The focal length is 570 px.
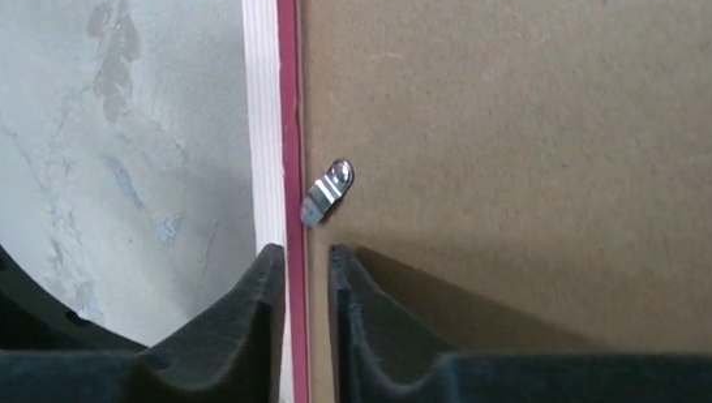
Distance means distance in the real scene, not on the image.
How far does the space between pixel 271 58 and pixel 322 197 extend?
0.038m

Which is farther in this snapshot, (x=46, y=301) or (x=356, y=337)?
(x=46, y=301)

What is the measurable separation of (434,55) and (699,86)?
0.049m

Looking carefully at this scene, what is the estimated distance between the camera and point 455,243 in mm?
131

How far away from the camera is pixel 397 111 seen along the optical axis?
0.429ft

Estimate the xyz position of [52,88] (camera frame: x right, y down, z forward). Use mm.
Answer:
(-165, -62, 294)

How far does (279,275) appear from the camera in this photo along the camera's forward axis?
12.0 centimetres

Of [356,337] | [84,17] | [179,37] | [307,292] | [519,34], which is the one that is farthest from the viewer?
[84,17]

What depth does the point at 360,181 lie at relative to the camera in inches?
5.72

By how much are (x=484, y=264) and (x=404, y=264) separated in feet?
0.074

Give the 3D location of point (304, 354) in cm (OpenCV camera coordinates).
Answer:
(-1.6, 4.8, 17.7)

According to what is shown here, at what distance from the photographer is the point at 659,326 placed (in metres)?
0.106

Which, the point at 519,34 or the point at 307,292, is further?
the point at 307,292

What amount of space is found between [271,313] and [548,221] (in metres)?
0.057

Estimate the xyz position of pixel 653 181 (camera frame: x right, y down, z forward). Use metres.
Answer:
(0.050, -0.003, 0.099)

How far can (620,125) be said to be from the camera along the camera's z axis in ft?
0.328

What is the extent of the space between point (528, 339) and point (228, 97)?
121 mm

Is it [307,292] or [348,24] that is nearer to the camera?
[348,24]

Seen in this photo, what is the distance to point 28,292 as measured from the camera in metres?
0.177

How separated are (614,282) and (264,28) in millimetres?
98

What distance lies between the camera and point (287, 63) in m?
0.144

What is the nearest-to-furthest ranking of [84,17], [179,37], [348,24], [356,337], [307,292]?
[356,337] < [348,24] < [307,292] < [179,37] < [84,17]

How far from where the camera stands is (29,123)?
0.334 m
